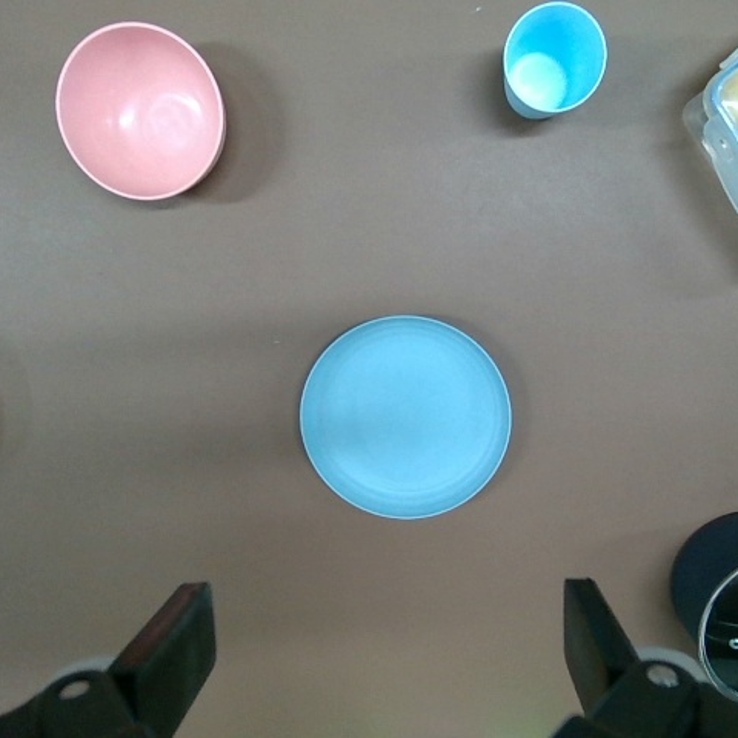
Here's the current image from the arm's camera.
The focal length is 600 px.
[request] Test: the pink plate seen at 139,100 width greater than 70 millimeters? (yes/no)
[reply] yes
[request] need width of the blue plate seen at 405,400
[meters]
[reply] 0.202 meters
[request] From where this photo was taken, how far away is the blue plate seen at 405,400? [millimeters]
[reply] 581 millimeters
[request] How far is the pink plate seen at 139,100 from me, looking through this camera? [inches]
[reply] 20.5 inches
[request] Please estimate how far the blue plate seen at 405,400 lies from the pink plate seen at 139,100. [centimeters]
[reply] 36.0 centimeters
